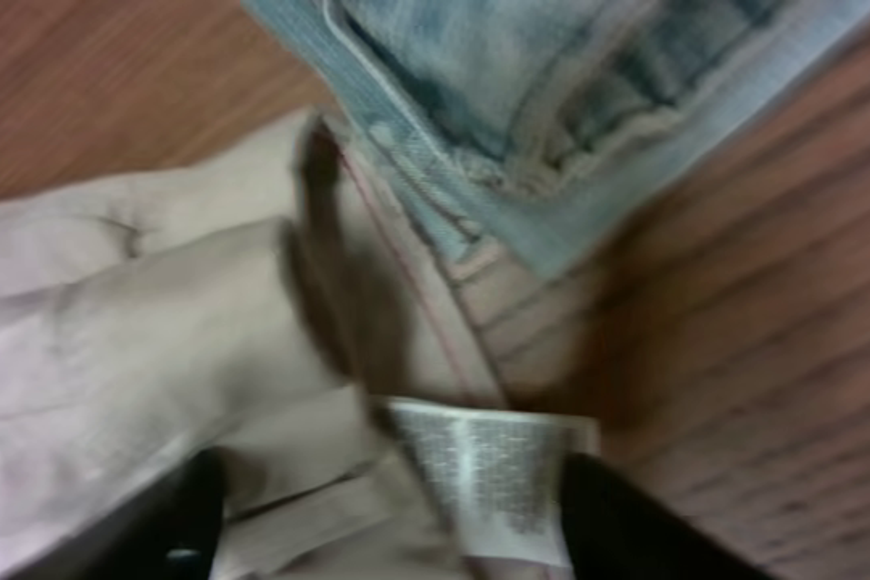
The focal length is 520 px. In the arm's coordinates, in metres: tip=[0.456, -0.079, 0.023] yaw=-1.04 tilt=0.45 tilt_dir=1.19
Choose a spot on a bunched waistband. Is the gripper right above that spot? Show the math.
Bunched waistband: at (121, 337)
Where the gripper would land: (414, 442)
Gap right in the picture ≈ -0.054 m
Gap up in the picture ≈ 0.024 m
Picture right, in the arm's axes = (cos(yaw), sin(yaw)) = (cos(-1.04), sin(-1.04)) = (0.506, -0.862)
Picture up, in the arm's axes = (-sin(yaw), cos(yaw)) = (0.862, 0.506)
Move = gap right * picture right + gap up * picture up = -0.054 * (0.506, -0.862) + 0.024 * (0.862, 0.506) = (-0.007, 0.059) m
New position = tip + move = (0.456, -0.079) + (-0.007, 0.059) = (0.449, -0.020) m
Distance to move = sqrt((-0.007)^2 + 0.059^2) = 0.059 m
Lined up (within 0.02 m)? 0.059 >= 0.02, so no
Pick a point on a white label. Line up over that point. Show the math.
White label: at (500, 468)
Where the gripper would land: (414, 442)
Gap right in the picture ≈ 0.019 m
Gap up in the picture ≈ -0.003 m
Picture right, in the arm's axes = (cos(yaw), sin(yaw)) = (cos(-1.04), sin(-1.04)) = (0.506, -0.862)
Picture up, in the arm's axes = (-sin(yaw), cos(yaw)) = (0.862, 0.506)
Move = gap right * picture right + gap up * picture up = 0.019 * (0.506, -0.862) + (-0.003) * (0.862, 0.506) = (0.007, -0.018) m
New position = tip + move = (0.456, -0.079) + (0.007, -0.018) = (0.463, -0.097) m
Distance to move = sqrt(0.007^2 + (-0.018)^2) = 0.019 m
Already lined up (within 0.02 m)? 0.019 < 0.02, so yes
